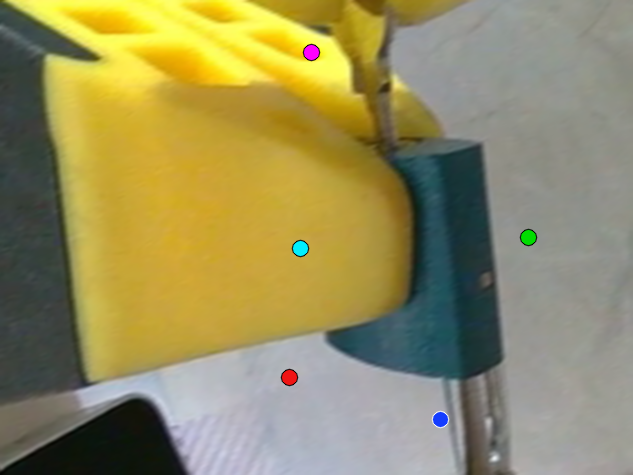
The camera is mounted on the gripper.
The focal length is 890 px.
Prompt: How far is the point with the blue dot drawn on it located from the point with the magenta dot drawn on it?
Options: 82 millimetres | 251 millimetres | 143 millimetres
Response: 143 millimetres

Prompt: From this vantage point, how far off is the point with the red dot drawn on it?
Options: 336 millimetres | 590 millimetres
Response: 336 millimetres

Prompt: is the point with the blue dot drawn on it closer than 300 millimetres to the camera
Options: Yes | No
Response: Yes

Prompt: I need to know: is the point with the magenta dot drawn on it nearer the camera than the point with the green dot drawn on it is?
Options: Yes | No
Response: Yes

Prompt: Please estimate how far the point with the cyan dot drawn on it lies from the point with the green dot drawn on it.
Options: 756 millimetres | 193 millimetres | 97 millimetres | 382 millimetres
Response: 97 millimetres

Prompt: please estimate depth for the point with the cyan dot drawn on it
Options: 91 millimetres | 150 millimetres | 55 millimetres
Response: 91 millimetres

